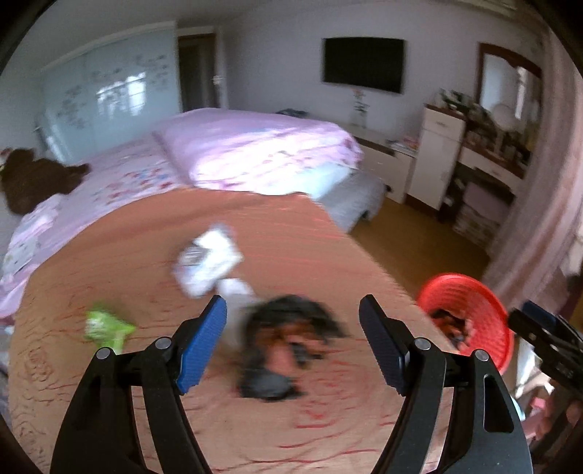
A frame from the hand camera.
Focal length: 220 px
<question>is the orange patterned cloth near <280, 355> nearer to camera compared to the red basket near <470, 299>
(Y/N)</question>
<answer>Y</answer>
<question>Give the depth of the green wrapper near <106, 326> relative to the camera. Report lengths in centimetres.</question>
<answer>16.0 cm</answer>
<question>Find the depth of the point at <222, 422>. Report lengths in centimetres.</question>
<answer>13.1 cm</answer>
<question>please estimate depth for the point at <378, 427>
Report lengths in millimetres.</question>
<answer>128 mm</answer>
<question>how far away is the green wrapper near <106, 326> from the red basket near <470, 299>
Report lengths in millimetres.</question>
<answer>541 mm</answer>
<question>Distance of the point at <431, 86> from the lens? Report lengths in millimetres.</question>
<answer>1159 mm</answer>
